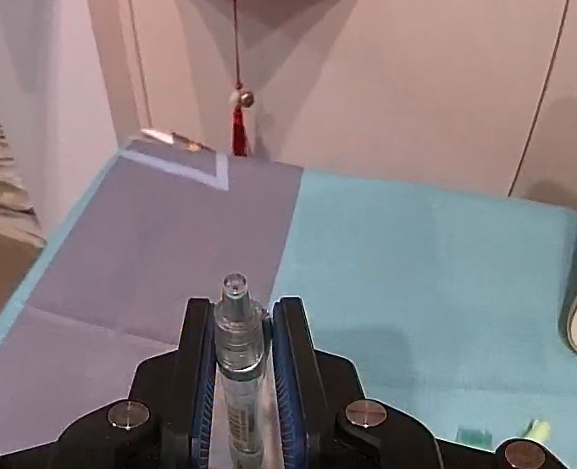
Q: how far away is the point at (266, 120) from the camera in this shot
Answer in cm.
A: 68.3 cm.
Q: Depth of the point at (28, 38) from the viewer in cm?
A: 59.5 cm.
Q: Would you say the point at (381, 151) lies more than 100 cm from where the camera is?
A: No.
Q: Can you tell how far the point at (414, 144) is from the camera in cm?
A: 65.0 cm.
